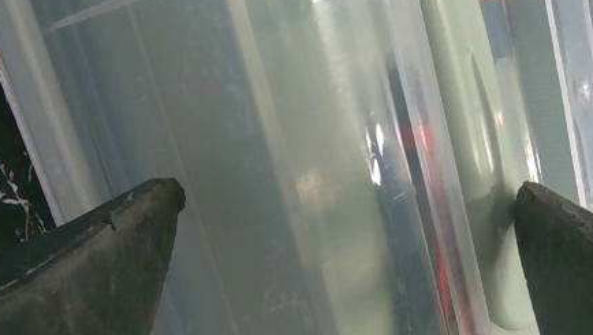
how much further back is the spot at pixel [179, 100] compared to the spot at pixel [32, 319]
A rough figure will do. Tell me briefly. My estimate is 2 inches.
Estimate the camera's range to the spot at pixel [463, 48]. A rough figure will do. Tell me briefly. It's about 5 inches away.
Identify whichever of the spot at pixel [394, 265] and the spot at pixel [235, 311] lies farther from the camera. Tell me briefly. Probably the spot at pixel [235, 311].
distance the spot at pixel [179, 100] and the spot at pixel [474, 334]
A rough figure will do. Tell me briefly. That's roughly 4 inches.
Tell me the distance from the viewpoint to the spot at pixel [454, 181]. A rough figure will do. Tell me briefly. Depth: 6 inches.
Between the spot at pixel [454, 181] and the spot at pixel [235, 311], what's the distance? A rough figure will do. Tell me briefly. It's about 3 inches.
